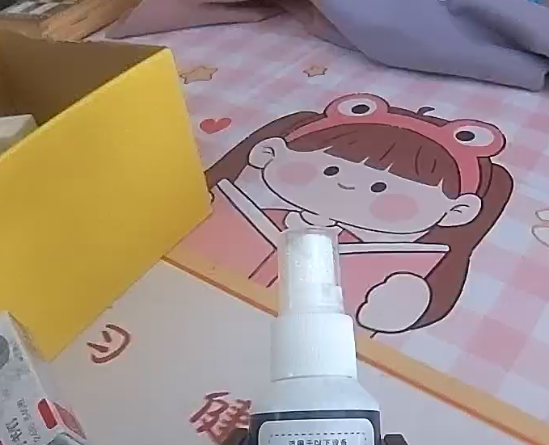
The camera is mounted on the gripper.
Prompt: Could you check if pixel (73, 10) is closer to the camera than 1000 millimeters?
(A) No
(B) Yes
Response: B

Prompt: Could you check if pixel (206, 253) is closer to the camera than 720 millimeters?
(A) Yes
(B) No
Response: A

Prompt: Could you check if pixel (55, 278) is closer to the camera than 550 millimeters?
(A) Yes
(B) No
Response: A

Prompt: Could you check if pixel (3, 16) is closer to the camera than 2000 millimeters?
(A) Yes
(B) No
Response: A

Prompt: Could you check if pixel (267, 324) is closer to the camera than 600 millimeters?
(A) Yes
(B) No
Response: A

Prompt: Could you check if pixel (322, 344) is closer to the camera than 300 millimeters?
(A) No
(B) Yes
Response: B

